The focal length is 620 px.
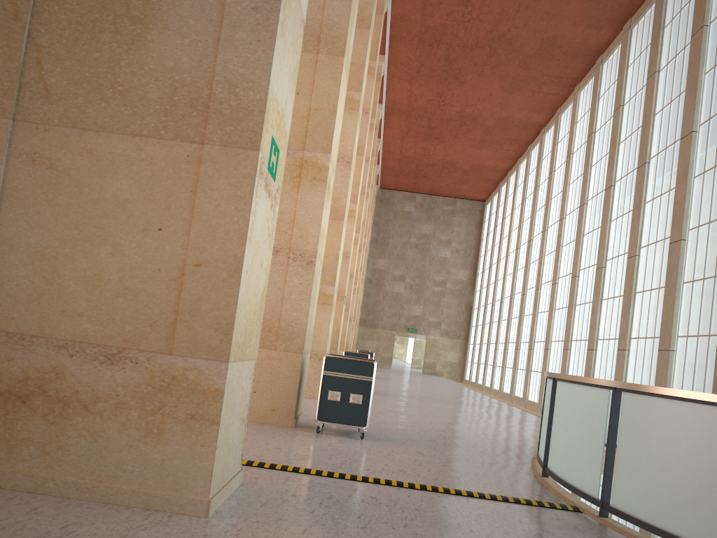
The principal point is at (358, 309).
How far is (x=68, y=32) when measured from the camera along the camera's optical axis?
6150mm

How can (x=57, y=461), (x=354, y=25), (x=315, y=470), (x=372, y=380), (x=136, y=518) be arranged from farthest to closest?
(x=354, y=25) → (x=372, y=380) → (x=315, y=470) → (x=57, y=461) → (x=136, y=518)

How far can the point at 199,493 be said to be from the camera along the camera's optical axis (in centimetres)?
582

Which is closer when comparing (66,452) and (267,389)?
(66,452)

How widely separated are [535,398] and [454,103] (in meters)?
18.4

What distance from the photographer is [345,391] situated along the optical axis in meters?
12.0

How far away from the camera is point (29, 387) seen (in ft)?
19.4

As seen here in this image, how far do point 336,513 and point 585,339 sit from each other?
23379 millimetres

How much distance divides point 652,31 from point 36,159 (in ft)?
81.7

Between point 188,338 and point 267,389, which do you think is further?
point 267,389

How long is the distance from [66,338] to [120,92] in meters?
2.46

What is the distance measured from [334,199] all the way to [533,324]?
20.3 m

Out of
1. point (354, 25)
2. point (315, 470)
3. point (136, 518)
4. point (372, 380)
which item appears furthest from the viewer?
point (354, 25)

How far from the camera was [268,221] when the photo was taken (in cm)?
693

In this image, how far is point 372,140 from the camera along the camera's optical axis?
32884mm

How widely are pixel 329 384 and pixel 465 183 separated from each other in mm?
46021

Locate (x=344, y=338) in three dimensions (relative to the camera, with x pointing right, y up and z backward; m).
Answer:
(-0.75, -1.48, -32.27)

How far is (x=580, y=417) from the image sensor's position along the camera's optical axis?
890cm

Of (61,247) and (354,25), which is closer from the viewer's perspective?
(61,247)

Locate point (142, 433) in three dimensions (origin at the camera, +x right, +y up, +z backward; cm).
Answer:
(-204, -118, -586)

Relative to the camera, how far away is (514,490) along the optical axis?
29.5ft

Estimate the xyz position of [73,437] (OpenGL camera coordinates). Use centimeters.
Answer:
(-270, -121, -587)

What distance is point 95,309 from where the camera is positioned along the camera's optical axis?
5973 mm
